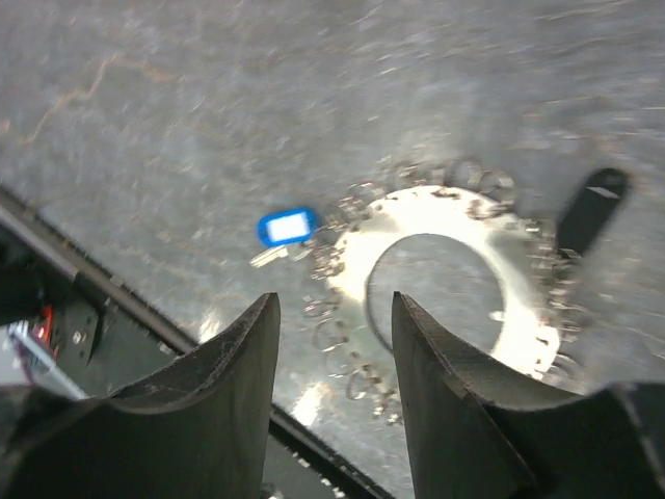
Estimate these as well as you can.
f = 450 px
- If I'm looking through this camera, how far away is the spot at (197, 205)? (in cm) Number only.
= 34.6
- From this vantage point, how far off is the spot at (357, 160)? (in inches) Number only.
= 10.9
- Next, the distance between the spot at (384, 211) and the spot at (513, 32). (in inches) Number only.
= 4.6
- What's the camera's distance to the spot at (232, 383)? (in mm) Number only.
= 82
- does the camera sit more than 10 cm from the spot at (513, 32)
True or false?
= true
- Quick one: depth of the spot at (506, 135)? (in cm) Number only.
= 23.4
